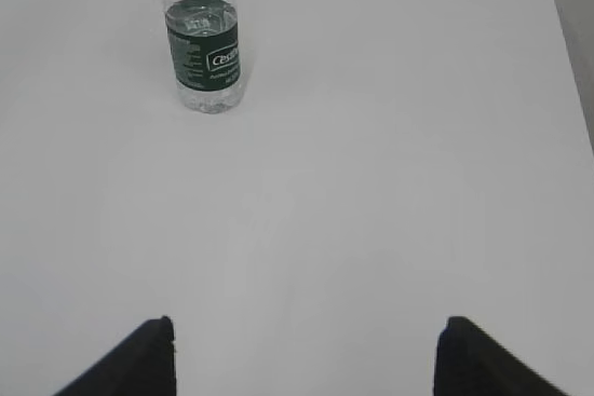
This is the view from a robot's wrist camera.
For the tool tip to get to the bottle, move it 2.9 inches left, 0.8 inches up and 14.1 inches forward.
